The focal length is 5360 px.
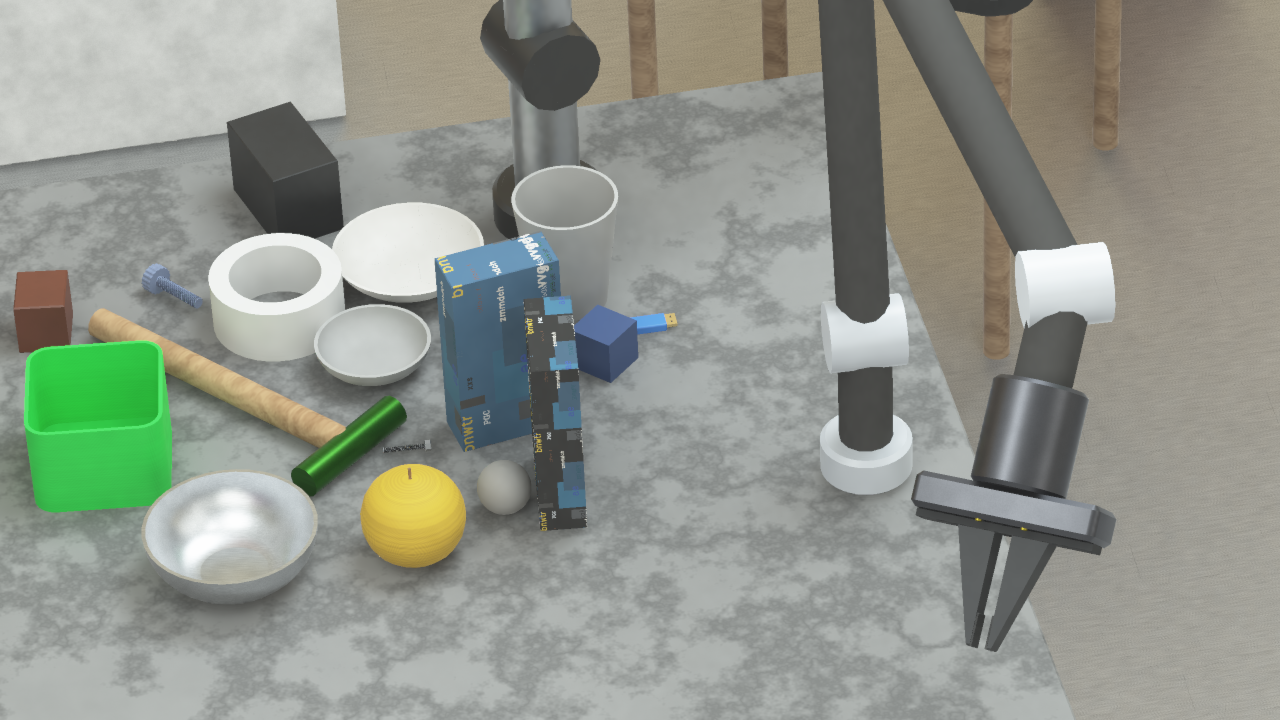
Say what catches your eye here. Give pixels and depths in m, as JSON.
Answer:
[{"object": "plug", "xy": [655, 322], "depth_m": 4.358}, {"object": "bolt", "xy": [162, 282], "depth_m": 4.411}]

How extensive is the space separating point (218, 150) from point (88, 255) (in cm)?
140.0

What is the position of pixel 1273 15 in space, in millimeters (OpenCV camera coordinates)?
(708, -385, 5986)

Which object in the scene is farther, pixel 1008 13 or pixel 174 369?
pixel 1008 13

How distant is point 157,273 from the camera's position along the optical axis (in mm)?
4412

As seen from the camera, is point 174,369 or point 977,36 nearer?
point 174,369

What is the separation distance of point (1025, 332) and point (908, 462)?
1.667 ft

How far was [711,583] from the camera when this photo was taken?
13.506ft

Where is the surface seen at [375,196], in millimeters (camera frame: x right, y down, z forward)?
(-223, -138, 4517)

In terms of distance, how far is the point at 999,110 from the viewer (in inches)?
148.97

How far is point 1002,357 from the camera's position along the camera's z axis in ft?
18.137

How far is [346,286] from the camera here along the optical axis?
4.423 m

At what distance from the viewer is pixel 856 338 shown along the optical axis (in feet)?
13.461

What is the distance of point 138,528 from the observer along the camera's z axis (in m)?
4.192

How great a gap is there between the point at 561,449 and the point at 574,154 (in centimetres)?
38.8

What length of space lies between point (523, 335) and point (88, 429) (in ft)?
1.139

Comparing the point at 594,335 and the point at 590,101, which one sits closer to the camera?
the point at 594,335

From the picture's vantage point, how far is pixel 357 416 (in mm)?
4290
